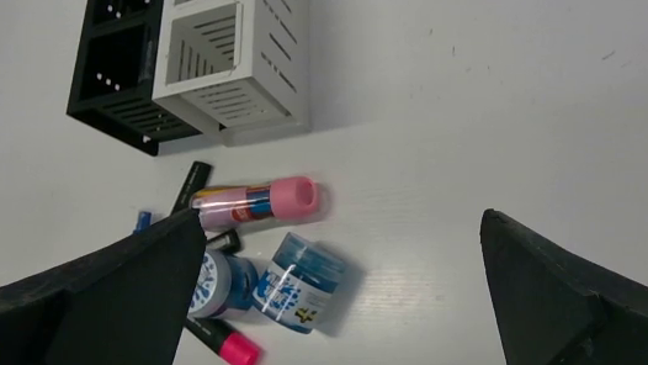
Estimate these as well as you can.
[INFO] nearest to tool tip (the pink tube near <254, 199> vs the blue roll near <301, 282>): the blue roll
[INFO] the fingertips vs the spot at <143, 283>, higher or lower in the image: higher
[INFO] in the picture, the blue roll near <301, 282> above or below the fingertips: below
